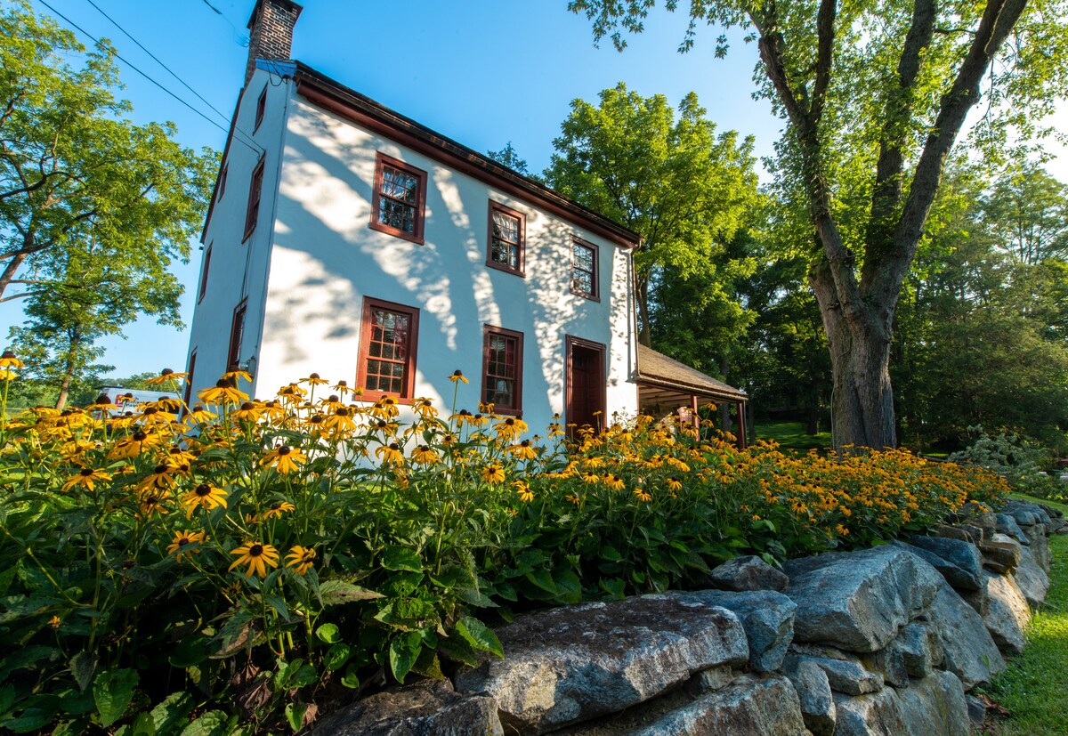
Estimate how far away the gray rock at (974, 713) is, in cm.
314.6
